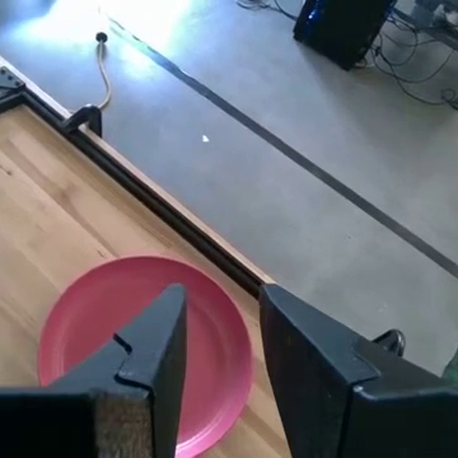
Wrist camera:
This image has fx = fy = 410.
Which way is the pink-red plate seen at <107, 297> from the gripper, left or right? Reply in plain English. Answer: To center on the pink-red plate seen at <107, 297>, the arm must translate left.
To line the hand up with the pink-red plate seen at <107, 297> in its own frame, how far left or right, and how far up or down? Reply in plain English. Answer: To line the gripper up with the pink-red plate seen at <107, 297> in its own frame, it should move 11.8 centimetres left and 21.4 centimetres down.
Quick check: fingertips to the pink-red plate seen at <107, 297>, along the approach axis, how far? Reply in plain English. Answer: The forward distance from the fingertips along the gripper's pointing direction to the pink-red plate seen at <107, 297> is 37.4 centimetres.
